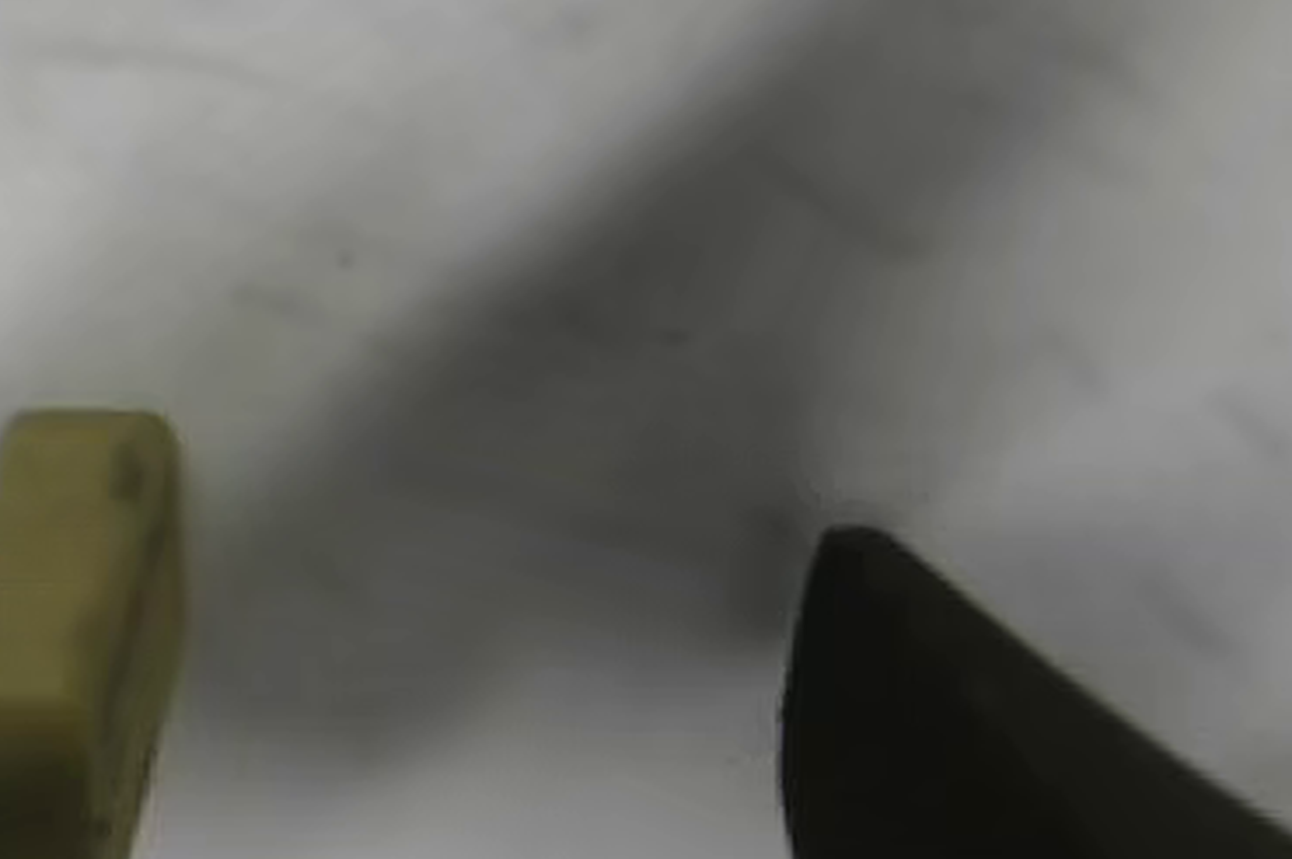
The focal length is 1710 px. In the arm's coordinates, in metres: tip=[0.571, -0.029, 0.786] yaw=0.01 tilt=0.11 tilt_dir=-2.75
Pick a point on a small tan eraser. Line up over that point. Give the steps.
Small tan eraser: at (43, 675)
Spot straight below the gripper: (390, 589)
Error right in the image ~ -0.018 m
Error up in the image ~ 0.014 m (measured in the arm's xy plane; from this camera angle, the point appears below the landing spot)
Image right, in the arm's axes = (cos(yaw), sin(yaw)) = (cos(0.01), sin(0.01)) = (1.000, 0.010)
Image up, in the arm's axes = (-sin(yaw), cos(yaw)) = (-0.010, 1.000)
Move = error right * image right + error up * image up = -0.018 * (1.000, 0.010) + 0.014 * (-0.010, 1.000) = (-0.018, 0.014) m
Goal = tip + move = (0.571, -0.029) + (-0.018, 0.014) = (0.553, -0.015) m
Distance to move = sqrt((-0.018)**2 + 0.014**2) = 0.023 m
Already lined up (within 0.02 m)? 0.023 >= 0.02, so no
